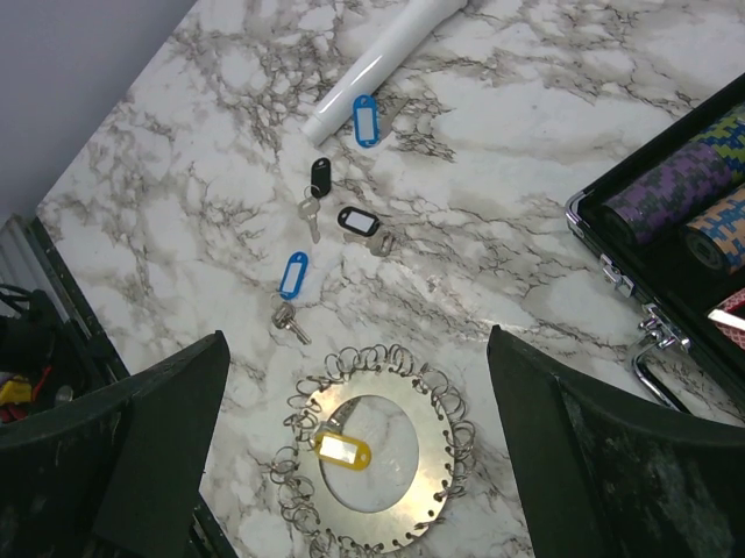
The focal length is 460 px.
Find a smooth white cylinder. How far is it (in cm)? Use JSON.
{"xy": [420, 16], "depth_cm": 43.7}
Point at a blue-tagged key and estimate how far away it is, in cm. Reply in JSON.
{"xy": [296, 267], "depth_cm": 44.1}
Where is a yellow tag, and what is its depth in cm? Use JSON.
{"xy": [347, 452], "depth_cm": 36.0}
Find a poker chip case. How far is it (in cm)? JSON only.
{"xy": [653, 241], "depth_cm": 29.0}
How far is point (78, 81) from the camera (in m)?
0.67
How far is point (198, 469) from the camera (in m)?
0.12
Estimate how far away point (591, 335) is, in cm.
31.6
